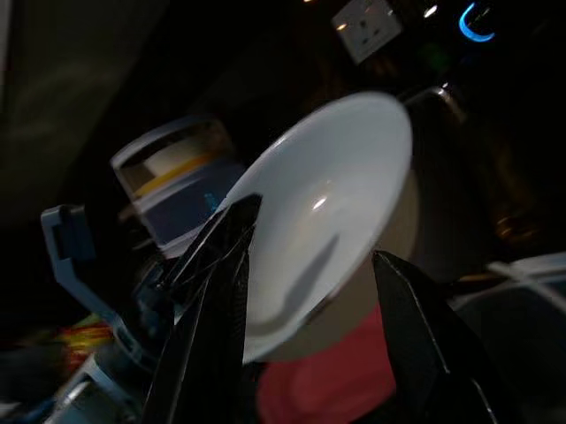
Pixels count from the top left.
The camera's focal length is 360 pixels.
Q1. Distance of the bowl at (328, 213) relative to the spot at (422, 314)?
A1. 0.163 m.

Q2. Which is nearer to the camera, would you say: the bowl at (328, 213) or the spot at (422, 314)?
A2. The spot at (422, 314).

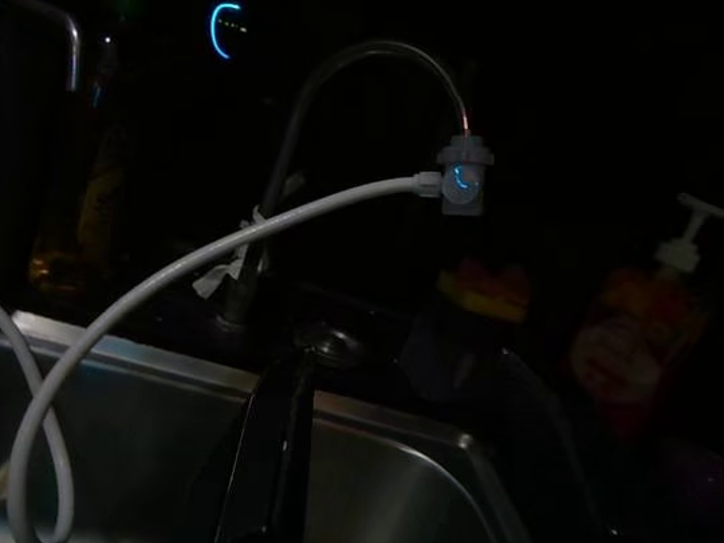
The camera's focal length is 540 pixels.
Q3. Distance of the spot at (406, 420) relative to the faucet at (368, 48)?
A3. 0.342 m.

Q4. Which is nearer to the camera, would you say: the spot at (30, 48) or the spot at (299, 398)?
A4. The spot at (299, 398).

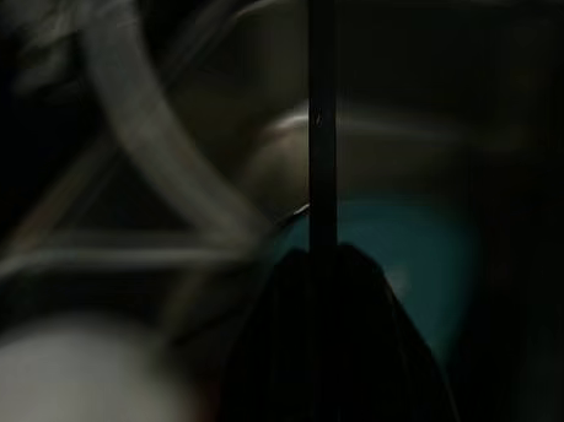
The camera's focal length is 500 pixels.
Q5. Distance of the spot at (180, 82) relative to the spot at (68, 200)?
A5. 0.180 m.

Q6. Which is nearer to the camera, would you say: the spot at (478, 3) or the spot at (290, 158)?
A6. The spot at (478, 3).

